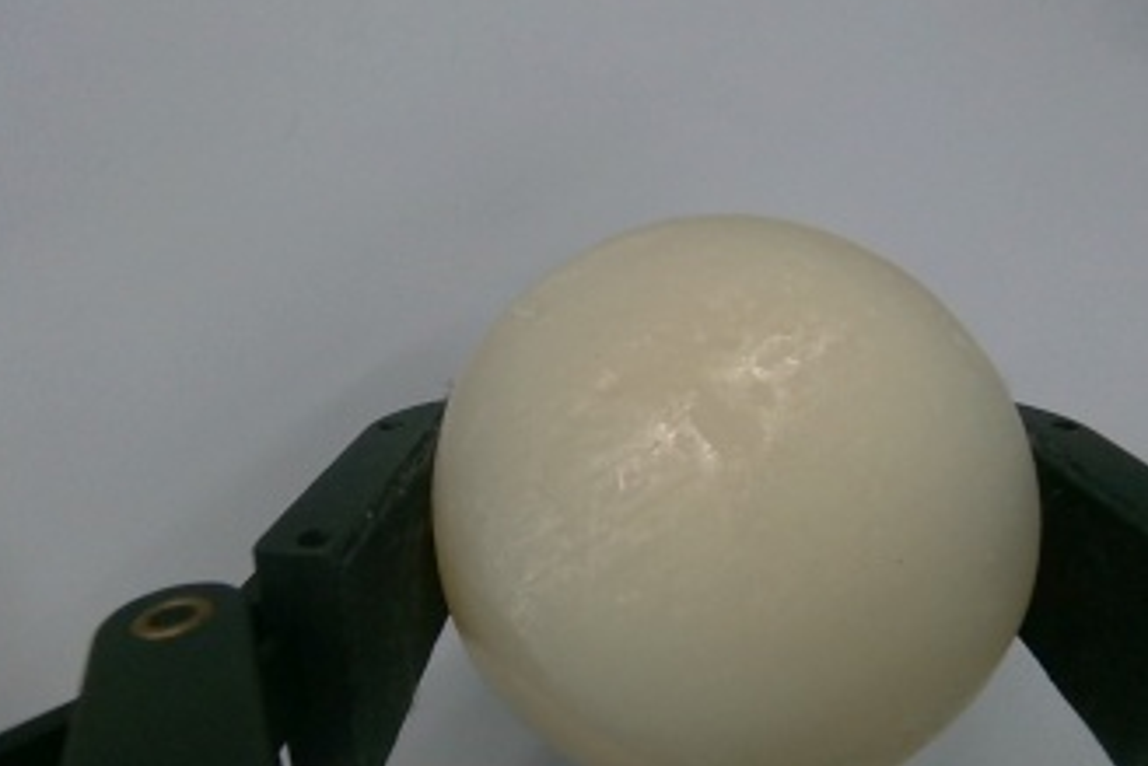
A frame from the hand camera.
Q1. Exceeds 4 cm in width: the cream ball at (x=736, y=494)?
a: Yes b: No
A1. a: Yes

Q2. Depth estimate for the cream ball at (x=736, y=494), please.
a: 4.4 cm b: 7.0 cm
A2. b: 7.0 cm

